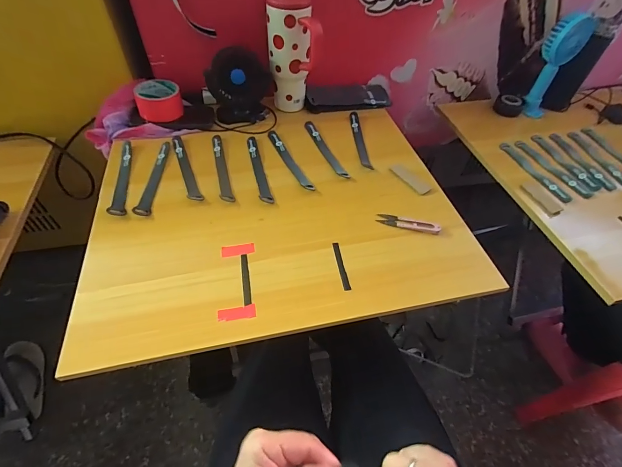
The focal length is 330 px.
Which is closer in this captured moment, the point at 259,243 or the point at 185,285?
the point at 185,285

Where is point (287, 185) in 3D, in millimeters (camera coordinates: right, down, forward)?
(-43, -86, 594)

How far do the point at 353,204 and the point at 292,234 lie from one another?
123mm

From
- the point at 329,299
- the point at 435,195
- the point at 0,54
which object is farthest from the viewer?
the point at 0,54

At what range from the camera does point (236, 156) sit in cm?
64.4

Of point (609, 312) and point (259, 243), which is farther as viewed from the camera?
point (609, 312)

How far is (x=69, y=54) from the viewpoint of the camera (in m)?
0.80

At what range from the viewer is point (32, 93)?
799 mm

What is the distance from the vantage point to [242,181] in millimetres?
600

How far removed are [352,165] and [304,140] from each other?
125mm

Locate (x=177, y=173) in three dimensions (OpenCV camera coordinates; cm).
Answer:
(-24.6, -11.1, 60.7)

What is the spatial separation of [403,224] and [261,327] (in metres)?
0.28

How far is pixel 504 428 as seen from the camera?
2.820 feet

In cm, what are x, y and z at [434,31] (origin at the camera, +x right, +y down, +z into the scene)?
(28.6, -46.8, 76.5)

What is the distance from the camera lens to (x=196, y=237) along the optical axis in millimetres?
513

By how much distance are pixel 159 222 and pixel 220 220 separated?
0.10 m

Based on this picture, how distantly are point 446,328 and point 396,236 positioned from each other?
616 mm

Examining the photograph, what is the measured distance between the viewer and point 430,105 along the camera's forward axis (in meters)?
0.93

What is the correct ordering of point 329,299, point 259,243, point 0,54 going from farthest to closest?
1. point 0,54
2. point 259,243
3. point 329,299

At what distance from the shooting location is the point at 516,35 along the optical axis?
80.3 centimetres

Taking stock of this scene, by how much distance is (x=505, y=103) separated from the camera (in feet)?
2.75

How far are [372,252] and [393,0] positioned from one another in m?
0.56

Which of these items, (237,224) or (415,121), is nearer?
(237,224)
